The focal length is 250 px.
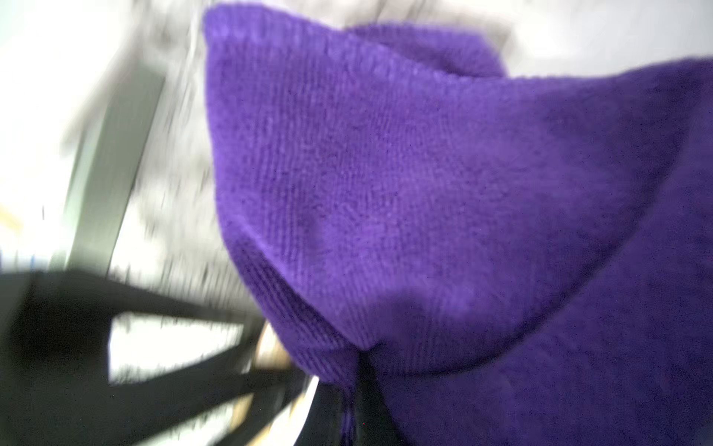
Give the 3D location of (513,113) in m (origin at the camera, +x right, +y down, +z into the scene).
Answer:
(0.052, -0.031, 0.078)

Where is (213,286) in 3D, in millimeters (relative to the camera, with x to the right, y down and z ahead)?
(-67, 32, 125)

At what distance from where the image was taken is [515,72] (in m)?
0.08

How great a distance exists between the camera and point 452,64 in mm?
83

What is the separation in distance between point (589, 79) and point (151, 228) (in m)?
0.19

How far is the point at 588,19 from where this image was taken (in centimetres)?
7.7

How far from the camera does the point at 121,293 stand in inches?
3.24

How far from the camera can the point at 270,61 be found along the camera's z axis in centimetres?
6.2

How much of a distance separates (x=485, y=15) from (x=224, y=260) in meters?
0.14

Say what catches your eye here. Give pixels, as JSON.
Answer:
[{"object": "soft purple cloth", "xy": [386, 193]}]

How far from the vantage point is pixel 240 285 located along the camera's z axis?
12.2 centimetres

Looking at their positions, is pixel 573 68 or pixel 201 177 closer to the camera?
pixel 573 68

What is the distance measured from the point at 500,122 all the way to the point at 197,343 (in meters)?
0.17

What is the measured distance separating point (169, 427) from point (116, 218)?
0.382ft

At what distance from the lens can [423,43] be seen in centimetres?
8.3

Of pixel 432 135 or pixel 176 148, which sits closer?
pixel 432 135

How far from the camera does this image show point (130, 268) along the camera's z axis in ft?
0.45
